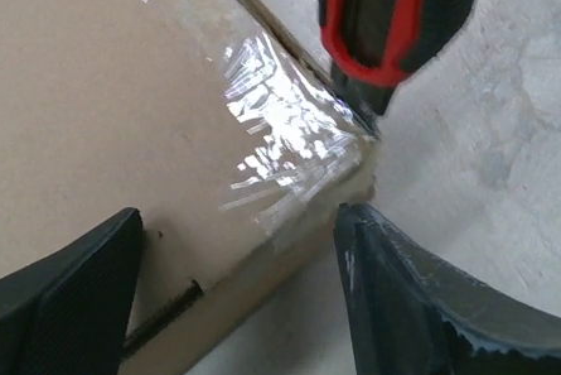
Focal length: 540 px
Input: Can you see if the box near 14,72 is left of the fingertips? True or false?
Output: true
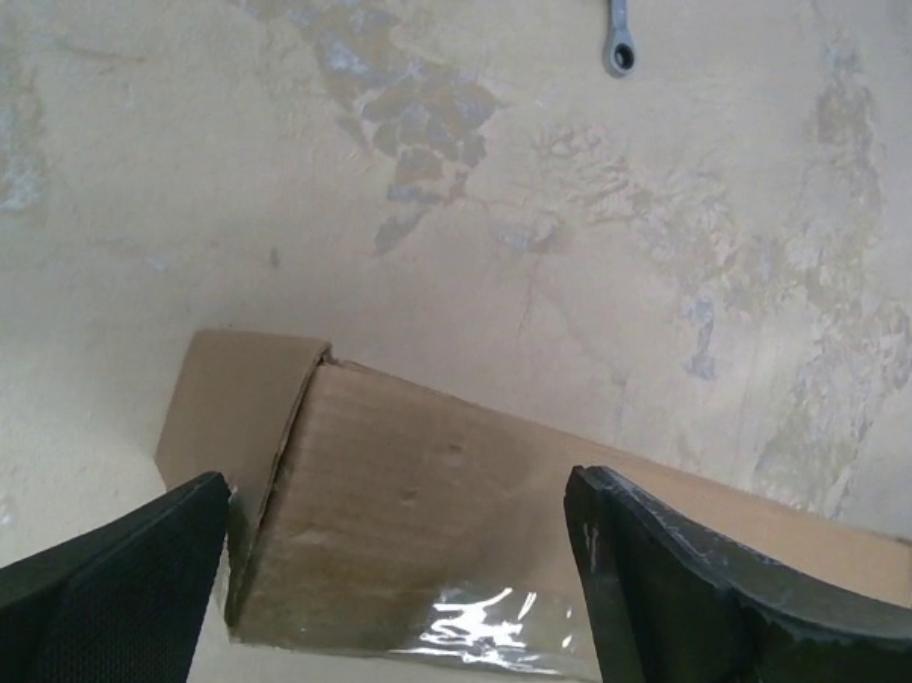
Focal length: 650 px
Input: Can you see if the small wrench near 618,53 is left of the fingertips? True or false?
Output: false
